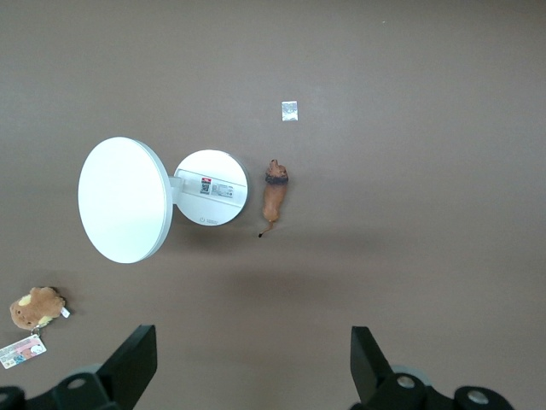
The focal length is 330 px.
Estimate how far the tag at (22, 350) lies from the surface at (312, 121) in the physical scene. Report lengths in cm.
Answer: 64.5
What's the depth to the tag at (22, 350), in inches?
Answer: 23.1
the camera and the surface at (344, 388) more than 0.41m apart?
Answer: yep
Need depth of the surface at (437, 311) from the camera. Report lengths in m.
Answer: 0.553
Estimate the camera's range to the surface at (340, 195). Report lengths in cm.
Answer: 53.4
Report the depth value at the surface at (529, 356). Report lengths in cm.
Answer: 55.8
